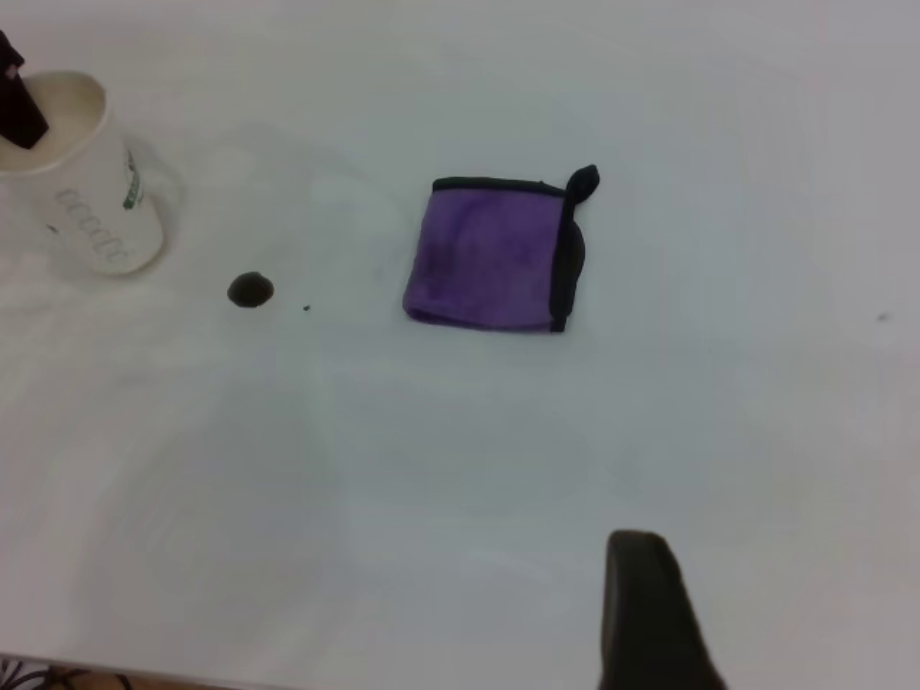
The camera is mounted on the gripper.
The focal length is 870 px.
1. Sweeping the rag closer to the cup: fingers go on which side of the rag, right or left, in the camera view?
right
2. Poking the stain so it moves toward the image's vertical centre line: right or left side?
left
3. To set a cup at the far right of the pair in the image, next to which object should it go, the cup or the stain?
the stain
